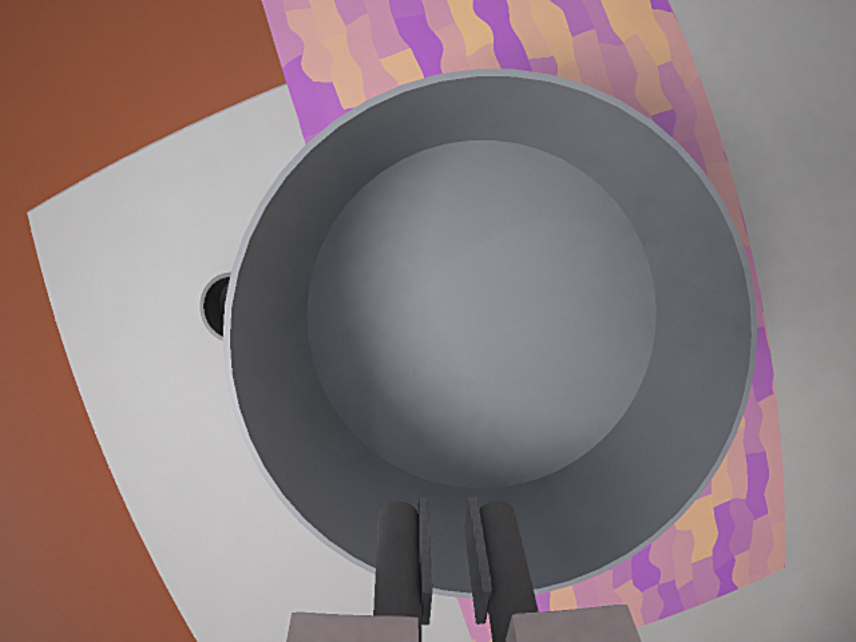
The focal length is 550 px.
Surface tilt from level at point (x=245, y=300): 90 degrees
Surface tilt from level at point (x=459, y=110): 87 degrees
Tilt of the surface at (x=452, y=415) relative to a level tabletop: 0 degrees
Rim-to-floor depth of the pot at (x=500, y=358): 8.8 cm
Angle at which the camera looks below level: 82 degrees
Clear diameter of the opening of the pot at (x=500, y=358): 18.9 cm
